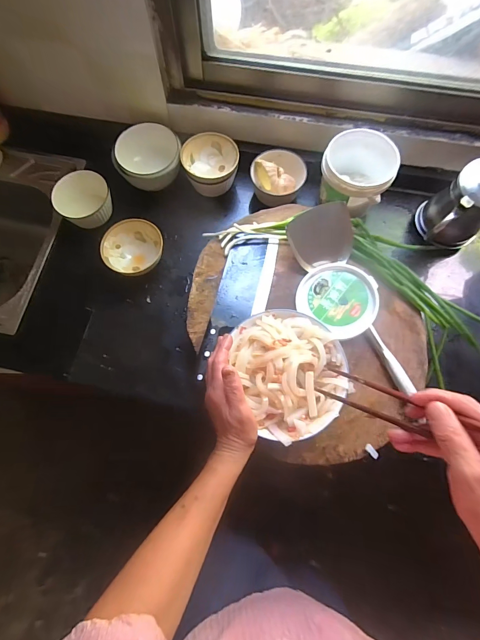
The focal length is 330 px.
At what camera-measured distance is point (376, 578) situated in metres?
1.042

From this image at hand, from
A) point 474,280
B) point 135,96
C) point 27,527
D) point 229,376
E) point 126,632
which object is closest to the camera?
point 126,632

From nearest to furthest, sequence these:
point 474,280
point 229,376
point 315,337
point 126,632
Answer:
point 126,632 → point 229,376 → point 315,337 → point 474,280

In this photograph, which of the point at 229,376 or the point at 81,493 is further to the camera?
the point at 81,493

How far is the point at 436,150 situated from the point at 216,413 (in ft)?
2.170

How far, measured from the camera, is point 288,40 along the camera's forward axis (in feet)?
2.287

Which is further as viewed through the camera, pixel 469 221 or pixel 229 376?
pixel 469 221

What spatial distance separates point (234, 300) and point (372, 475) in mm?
929

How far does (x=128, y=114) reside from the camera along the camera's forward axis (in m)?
0.679

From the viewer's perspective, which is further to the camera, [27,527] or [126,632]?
[27,527]

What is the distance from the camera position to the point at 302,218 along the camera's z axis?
53.9cm

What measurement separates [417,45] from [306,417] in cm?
78.9

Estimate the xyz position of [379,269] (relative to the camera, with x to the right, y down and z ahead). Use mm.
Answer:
(227, -82, 540)

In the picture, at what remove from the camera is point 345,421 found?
492mm

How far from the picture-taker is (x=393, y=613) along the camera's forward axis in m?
0.999

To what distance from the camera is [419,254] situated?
642 millimetres

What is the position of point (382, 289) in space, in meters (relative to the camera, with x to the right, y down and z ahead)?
(0.231, -0.049, 0.541)

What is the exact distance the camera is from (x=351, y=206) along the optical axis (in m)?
0.612

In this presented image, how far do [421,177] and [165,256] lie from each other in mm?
546

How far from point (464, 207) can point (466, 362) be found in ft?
0.918

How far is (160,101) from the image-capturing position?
63.6cm

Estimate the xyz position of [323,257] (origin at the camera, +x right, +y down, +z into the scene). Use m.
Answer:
(0.143, -0.106, 0.566)

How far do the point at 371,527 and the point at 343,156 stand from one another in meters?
1.117
